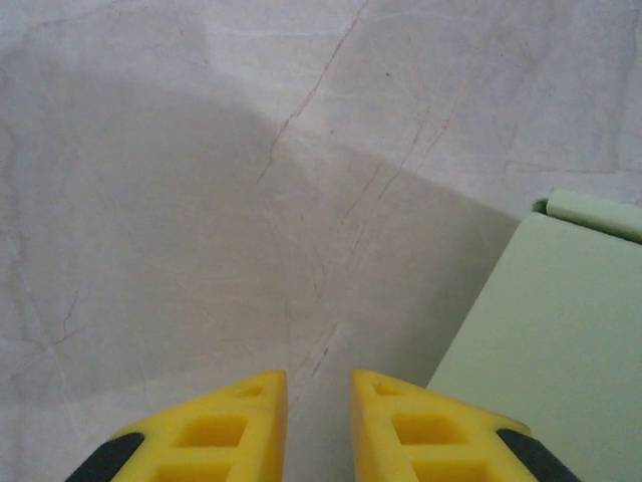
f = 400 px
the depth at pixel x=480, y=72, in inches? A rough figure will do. It's 4 in away.
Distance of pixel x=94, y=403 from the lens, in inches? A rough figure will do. Roughly 4 in.
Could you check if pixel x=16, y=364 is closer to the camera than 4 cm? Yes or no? No.
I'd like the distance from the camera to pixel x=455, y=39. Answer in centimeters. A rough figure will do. Estimated at 11 cm.
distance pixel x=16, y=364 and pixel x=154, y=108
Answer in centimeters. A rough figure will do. About 7 cm.
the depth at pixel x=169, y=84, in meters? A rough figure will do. Depth: 0.09 m.
